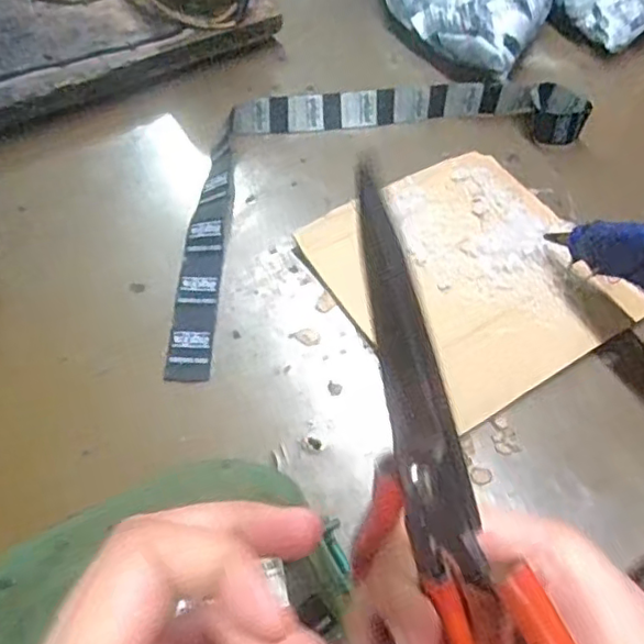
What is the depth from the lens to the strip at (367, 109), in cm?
42.9
